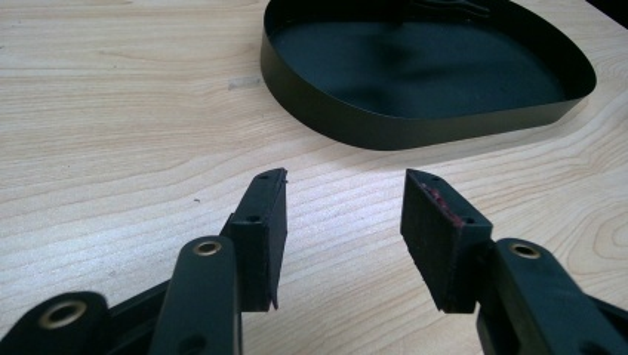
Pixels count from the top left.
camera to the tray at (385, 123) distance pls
approximately 18.4cm
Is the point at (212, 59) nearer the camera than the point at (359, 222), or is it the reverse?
the point at (359, 222)
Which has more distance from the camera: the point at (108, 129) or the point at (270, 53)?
the point at (270, 53)
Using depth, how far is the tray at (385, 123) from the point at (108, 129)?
approximately 15.1cm
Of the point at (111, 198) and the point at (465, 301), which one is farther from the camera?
the point at (111, 198)
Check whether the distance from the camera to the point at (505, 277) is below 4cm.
no
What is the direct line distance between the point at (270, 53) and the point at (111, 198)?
approximately 12.0cm
